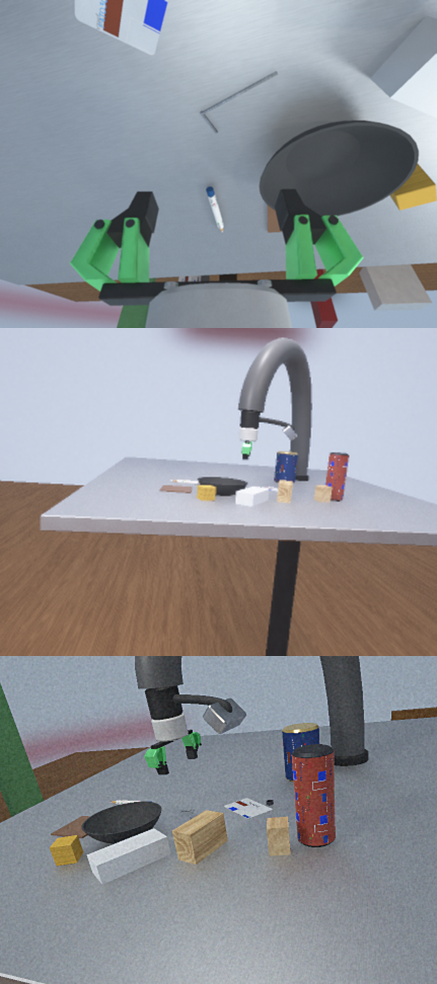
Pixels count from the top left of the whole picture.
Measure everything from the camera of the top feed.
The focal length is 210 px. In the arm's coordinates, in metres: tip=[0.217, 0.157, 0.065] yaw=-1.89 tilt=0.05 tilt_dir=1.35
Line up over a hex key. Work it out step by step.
Hex key: at (233, 96)
Spot straight below the gripper: (220, 112)
Error right in the image ≈ 0.011 m
Error up in the image ≈ 0.017 m
Image right, in the arm's axes = (cos(yaw), sin(yaw)) = (cos(-1.89), sin(-1.89)) = (-0.314, -0.949)
Image up, in the arm's axes = (-sin(yaw), cos(yaw)) = (0.949, -0.314)
Move = error right × image right + error up × image up = 0.011 × (-0.314, -0.949) + 0.017 × (0.949, -0.314) = (0.013, -0.016) m
Target = tip + move = (0.217, 0.157) + (0.013, -0.016) = (0.230, 0.141) m
Distance to move = √(0.013² + (-0.016)²) = 0.021 m
Lined up already (within 0.02 m)? 0.021 ≥ 0.02, so no
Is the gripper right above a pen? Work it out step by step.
Pen: at (215, 207)
Spot straight below the gripper: (220, 112)
Error right in the image ≈ -0.006 m
Error up in the image ≈ -0.143 m
Image right, in the arm's axes = (cos(yaw), sin(yaw)) = (cos(-1.89), sin(-1.89)) = (-0.314, -0.949)
Image up, in the arm's axes = (-sin(yaw), cos(yaw)) = (0.949, -0.314)
Move = error right × image right + error up × image up = -0.006 × (-0.314, -0.949) + (-0.143) × (0.949, -0.314) = (-0.134, 0.051) m
Target = tip + move = (0.217, 0.157) + (-0.134, 0.051) = (0.083, 0.208) m
Distance to move = √((-0.134)² + 0.051²) = 0.143 m
Lined up (within 0.02 m)? 0.143 ≥ 0.02, so no
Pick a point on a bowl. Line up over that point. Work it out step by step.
Bowl: at (341, 166)
Spot straight below the gripper: (220, 112)
Error right in the image ≈ 0.134 m
Error up in the image ≈ -0.063 m
Image right, in the arm's axes = (cos(yaw), sin(yaw)) = (cos(-1.89), sin(-1.89)) = (-0.314, -0.949)
Image up, in the arm's axes = (-sin(yaw), cos(yaw)) = (0.949, -0.314)
Move = error right × image right + error up × image up = 0.134 × (-0.314, -0.949) + (-0.063) × (0.949, -0.314) = (-0.102, -0.107) m
Target = tip + move = (0.217, 0.157) + (-0.102, -0.107) = (0.115, 0.050) m
Distance to move = √((-0.102)² + (-0.107)²) = 0.148 m
Lined up already (within 0.02 m)? 0.148 ≥ 0.02, so no
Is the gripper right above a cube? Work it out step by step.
Cube: at (415, 191)
Spot straight below the gripper: (220, 112)
Error right in the image ≈ 0.197 m
Error up in the image ≈ -0.067 m
Image right, in the arm's axes = (cos(yaw), sin(yaw)) = (cos(-1.89), sin(-1.89)) = (-0.314, -0.949)
Image up, in the arm's axes = (-sin(yaw), cos(yaw)) = (0.949, -0.314)
Move = error right × image right + error up × image up = 0.197 × (-0.314, -0.949) + (-0.067) × (0.949, -0.314) = (-0.125, -0.166) m
Target = tip + move = (0.217, 0.157) + (-0.125, -0.166) = (0.092, -0.009) m
Distance to move = √((-0.125)² + (-0.166)²) = 0.208 m
Lined up (within 0.02 m)? 0.208 ≥ 0.02, so no
